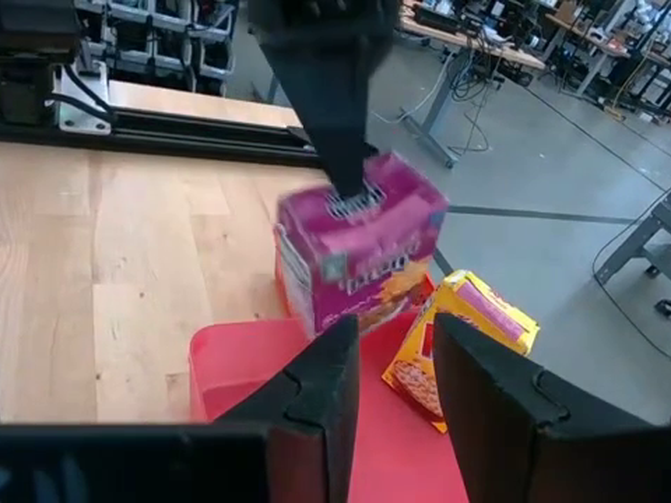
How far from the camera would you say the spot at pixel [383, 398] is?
About 39.5 cm from the camera.
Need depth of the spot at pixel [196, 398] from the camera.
Somewhere near 29.9 cm.
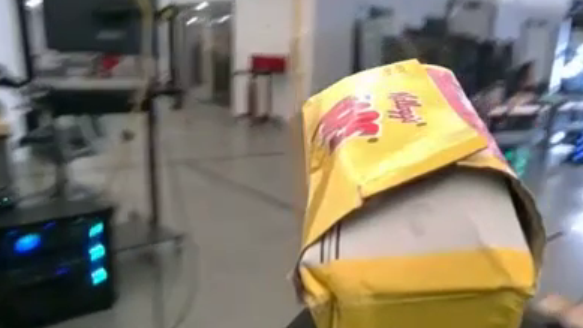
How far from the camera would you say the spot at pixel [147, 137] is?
About 281.1 cm from the camera.
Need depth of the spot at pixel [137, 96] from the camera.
Somewhere near 264.7 cm.
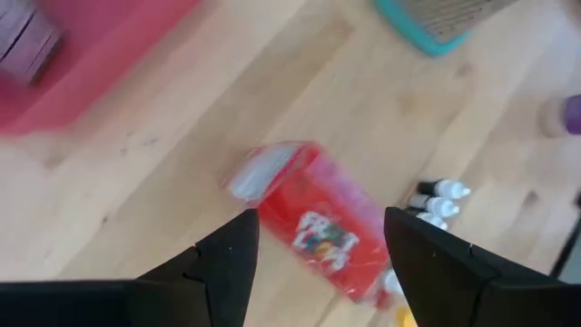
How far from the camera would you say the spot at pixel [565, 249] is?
About 36.5 cm from the camera.
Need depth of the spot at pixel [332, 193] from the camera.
Somewhere near 12.8 cm.
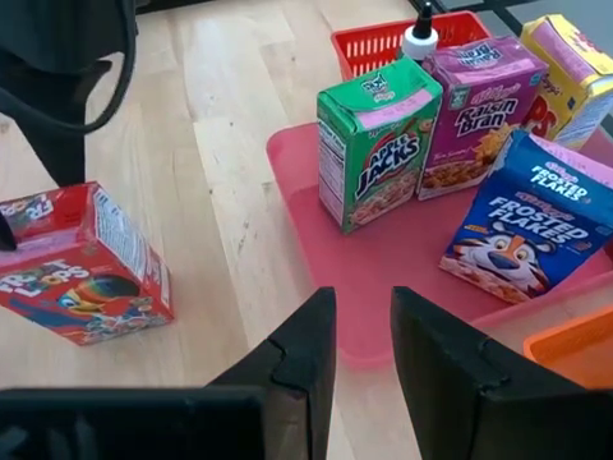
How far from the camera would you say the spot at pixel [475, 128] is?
About 29.5 cm from the camera.
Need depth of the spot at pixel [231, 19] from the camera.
Somewhere near 51.1 cm.
